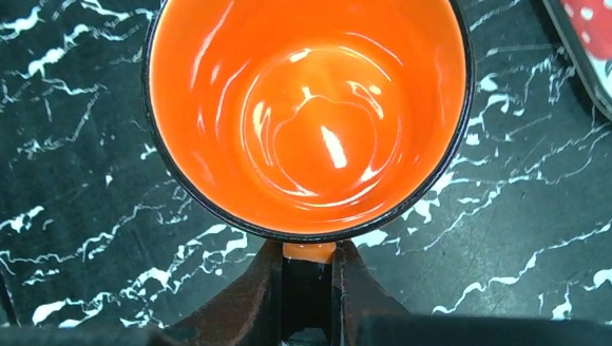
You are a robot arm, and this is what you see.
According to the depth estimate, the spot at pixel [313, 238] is 11.7 cm from the camera.
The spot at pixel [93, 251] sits 30.8 cm from the camera.
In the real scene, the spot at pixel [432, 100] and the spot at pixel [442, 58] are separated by 1.2 cm, point to point.
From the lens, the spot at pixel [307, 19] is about 14.3 cm away.
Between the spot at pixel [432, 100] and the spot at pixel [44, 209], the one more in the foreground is the spot at pixel [432, 100].
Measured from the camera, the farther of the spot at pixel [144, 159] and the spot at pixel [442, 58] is the spot at pixel [144, 159].
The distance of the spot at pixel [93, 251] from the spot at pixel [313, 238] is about 24.0 cm.
